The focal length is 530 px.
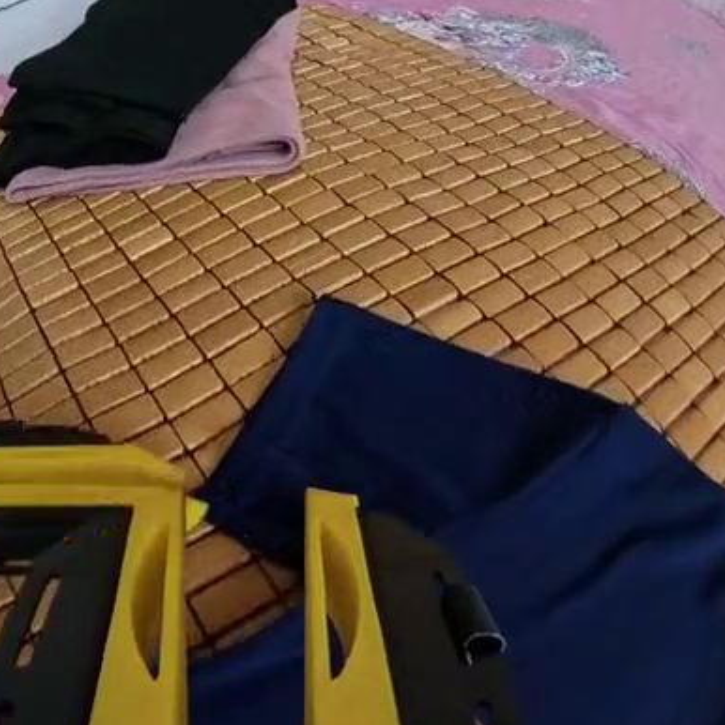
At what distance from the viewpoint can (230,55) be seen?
36.1 cm

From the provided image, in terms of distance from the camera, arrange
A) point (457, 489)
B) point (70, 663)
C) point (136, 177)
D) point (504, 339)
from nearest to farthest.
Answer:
point (70, 663), point (457, 489), point (504, 339), point (136, 177)

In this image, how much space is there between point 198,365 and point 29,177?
228 mm

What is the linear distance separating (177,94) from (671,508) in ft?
1.215

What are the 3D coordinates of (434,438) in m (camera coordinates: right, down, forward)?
(0.032, 0.032, 0.232)

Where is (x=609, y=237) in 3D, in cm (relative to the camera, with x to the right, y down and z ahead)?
(16.0, -8.5, 33.3)

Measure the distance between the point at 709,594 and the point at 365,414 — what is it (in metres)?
0.173

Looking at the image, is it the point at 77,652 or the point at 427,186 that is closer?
the point at 77,652

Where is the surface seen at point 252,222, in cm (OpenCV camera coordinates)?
(-6.3, -8.6, 31.6)

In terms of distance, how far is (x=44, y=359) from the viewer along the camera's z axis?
242mm

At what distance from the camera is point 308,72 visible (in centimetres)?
46.5

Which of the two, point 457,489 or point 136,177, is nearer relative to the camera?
point 457,489

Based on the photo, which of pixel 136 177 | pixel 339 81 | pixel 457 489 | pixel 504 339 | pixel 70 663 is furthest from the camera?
pixel 339 81

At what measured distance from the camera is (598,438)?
0.229 m

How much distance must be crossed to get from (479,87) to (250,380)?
37.6cm

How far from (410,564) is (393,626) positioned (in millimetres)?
16

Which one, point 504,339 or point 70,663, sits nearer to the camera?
point 70,663

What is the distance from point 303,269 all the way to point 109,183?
0.531ft

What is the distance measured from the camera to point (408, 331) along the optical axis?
26.8cm

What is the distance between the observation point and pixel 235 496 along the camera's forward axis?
8.06 inches

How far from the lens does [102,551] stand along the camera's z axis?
8.3cm

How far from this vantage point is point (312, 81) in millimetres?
453

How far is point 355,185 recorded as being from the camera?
0.343 metres
